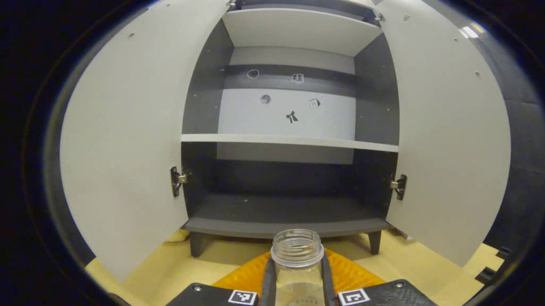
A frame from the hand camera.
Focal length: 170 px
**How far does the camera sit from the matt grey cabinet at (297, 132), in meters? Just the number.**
0.599

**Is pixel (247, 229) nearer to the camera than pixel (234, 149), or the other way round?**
pixel (247, 229)

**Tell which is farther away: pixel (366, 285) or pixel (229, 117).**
pixel (229, 117)

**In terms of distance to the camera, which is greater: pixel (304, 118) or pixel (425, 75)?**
pixel (304, 118)

